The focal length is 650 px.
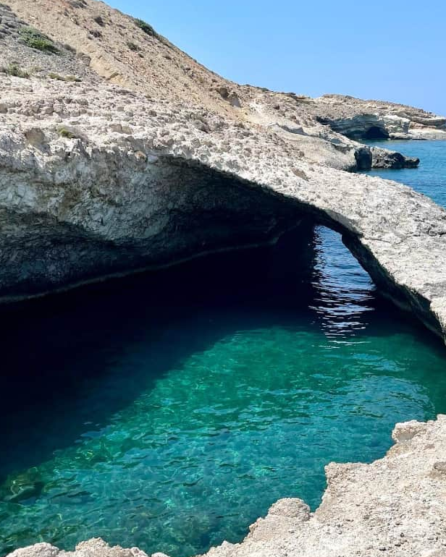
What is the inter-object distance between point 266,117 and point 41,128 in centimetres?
3693

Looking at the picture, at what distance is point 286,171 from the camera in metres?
23.0

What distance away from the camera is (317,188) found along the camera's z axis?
22.7 m

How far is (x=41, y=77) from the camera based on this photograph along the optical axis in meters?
27.6

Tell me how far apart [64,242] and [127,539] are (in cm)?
1370

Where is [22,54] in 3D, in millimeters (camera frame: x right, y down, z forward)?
(-10128, -11349, 33743)

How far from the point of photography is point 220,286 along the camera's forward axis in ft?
88.1

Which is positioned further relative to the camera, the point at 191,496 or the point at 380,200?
the point at 380,200

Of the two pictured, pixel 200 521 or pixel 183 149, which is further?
pixel 183 149

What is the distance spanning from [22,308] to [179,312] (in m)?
5.55

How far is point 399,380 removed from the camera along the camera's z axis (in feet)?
56.6

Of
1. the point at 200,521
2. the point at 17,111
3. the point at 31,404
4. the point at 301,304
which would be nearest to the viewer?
the point at 200,521

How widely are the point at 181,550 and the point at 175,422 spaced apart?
468 centimetres

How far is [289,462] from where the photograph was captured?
43.6 feet

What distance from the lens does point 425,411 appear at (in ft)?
50.8

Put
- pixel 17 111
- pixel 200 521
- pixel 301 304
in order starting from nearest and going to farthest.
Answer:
1. pixel 200 521
2. pixel 17 111
3. pixel 301 304

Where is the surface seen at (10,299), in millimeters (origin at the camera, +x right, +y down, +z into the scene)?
(-7559, 747, 23418)

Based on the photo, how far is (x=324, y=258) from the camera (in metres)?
33.0

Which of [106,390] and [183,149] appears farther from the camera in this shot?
[183,149]

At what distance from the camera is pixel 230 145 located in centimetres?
2317

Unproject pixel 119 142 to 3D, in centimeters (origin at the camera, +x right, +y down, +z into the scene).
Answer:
(-326, -432, 2090)

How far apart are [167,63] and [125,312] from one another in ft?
102

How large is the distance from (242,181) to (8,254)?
811 cm
